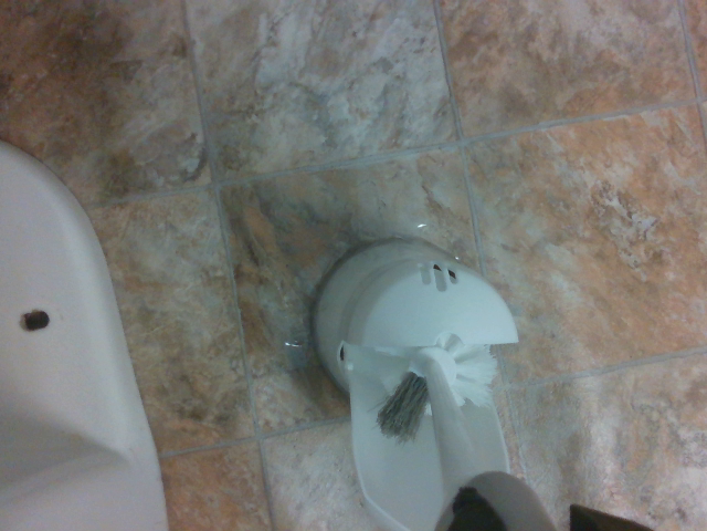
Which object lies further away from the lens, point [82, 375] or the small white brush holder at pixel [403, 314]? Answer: Point [82, 375].
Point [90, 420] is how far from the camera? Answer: 19.3 inches.
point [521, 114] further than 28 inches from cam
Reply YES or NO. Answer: NO.
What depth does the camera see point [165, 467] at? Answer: 20.2 inches.
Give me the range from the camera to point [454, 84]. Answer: 21.0 inches.
